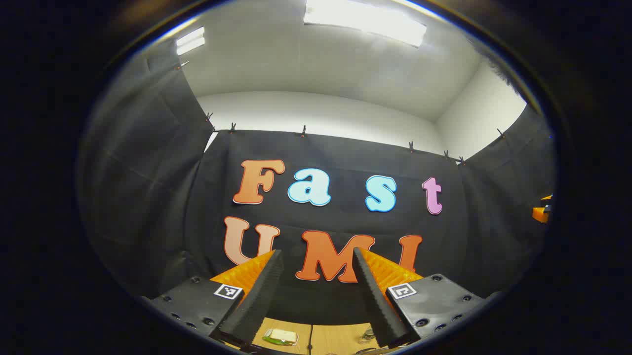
1. I want to know how far the surface at column 262, row 274 is from the camera. Give it in metres. Number only.
0.094
2. Quick one: depth of the surface at column 209, row 150? Give it in metres. Number only.
0.960
3. Find the depth of the surface at column 329, row 147. Give it in metres. Number only.
0.994
4. How far from the surface at column 209, row 150 is the surface at column 329, row 147? Give it in metres. Number only.
0.879
5. Distance of the surface at column 226, row 110 from camera < 4 metres?
yes
6. So is the surface at column 356, row 81 further from the camera than 4 metres, would you say?
no
7. Tell me the distance between the camera and the surface at column 219, row 268. Give it in metres. Number only.
0.652
8. Distance of the surface at column 267, row 285 from the lens? Give it in metres. Number only.
0.089
